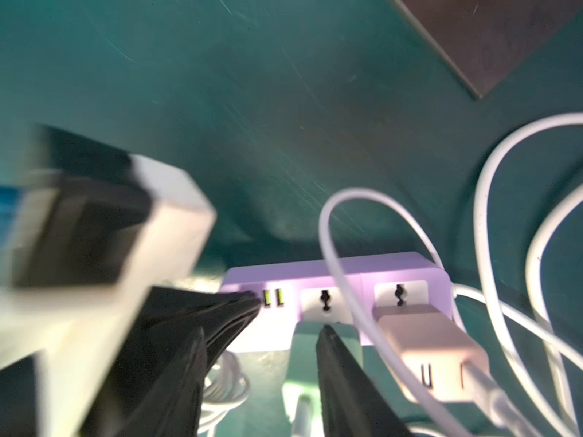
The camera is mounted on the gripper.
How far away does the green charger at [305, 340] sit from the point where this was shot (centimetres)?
14.2
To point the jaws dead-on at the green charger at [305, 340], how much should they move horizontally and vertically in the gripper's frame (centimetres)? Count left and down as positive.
-2.3, 4.1
